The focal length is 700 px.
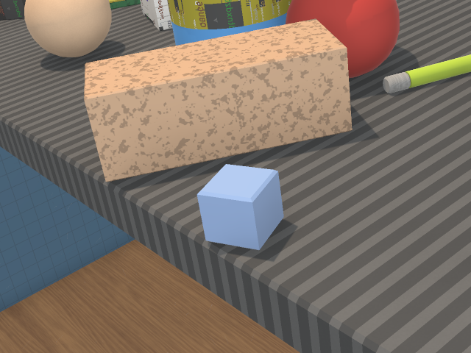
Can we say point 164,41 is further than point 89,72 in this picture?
Yes

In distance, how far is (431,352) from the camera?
0.755ft

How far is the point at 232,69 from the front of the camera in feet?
1.145

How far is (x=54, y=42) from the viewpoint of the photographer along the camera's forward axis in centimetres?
52.7

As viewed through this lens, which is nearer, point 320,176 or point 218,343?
point 320,176

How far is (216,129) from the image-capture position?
14.26 inches

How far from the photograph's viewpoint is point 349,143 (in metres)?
0.366

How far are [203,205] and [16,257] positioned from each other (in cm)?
120.3

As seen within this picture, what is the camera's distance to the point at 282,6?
1.452ft

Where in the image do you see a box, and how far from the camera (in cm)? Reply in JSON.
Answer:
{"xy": [217, 98], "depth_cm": 35.4}

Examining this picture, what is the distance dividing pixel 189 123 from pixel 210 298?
104.4cm

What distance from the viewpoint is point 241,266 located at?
28.8 centimetres

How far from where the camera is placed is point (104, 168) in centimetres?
36.1

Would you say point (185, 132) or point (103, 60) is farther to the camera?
point (103, 60)

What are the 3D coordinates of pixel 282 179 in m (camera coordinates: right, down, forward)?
(0.023, 0.001, 0.343)

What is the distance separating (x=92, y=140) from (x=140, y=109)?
0.075 metres

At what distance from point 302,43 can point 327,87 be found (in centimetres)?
2.8

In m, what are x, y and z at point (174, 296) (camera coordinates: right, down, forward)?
(-0.122, 0.240, 1.387)
